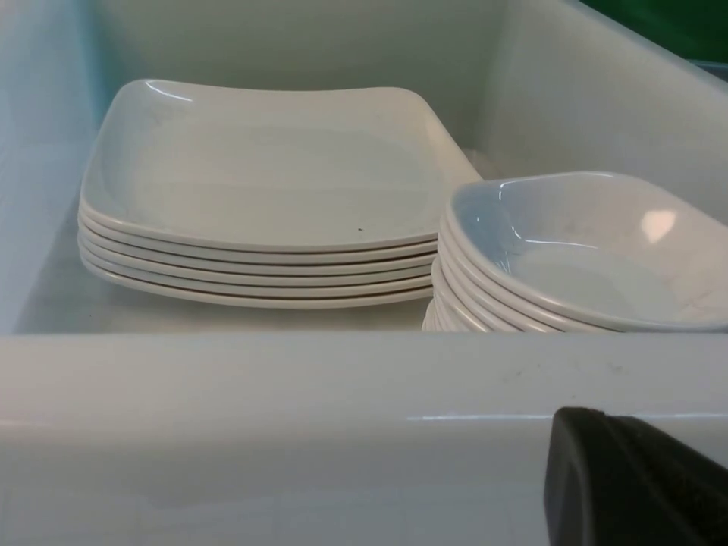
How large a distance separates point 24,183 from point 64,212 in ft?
0.215

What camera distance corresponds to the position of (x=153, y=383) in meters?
0.120

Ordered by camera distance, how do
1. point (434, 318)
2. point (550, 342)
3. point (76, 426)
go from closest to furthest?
1. point (76, 426)
2. point (550, 342)
3. point (434, 318)

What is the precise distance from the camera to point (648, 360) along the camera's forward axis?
13.9cm

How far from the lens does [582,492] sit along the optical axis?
0.287 ft

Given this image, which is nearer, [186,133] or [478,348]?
[478,348]

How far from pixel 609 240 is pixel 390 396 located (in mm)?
234

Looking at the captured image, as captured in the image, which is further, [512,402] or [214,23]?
[214,23]

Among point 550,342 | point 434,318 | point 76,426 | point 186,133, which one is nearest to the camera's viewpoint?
point 76,426

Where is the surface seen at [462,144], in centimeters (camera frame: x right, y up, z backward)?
(9.0, 11.8, -63.1)

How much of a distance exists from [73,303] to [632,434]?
0.345 metres

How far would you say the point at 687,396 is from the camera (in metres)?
0.131

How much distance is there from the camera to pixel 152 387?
0.119m

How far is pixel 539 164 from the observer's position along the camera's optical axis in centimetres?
51.4

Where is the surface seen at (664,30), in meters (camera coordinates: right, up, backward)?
(0.271, 0.218, -0.629)

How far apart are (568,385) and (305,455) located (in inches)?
2.04

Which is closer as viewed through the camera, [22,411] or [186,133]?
[22,411]

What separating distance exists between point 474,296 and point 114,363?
166mm

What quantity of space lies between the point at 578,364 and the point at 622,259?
7.82 inches

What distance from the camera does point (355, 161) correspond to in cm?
47.3

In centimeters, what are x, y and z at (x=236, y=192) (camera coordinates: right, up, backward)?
(-7.9, 5.1, -42.7)

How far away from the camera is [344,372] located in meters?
0.126

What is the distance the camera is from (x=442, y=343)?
133 millimetres
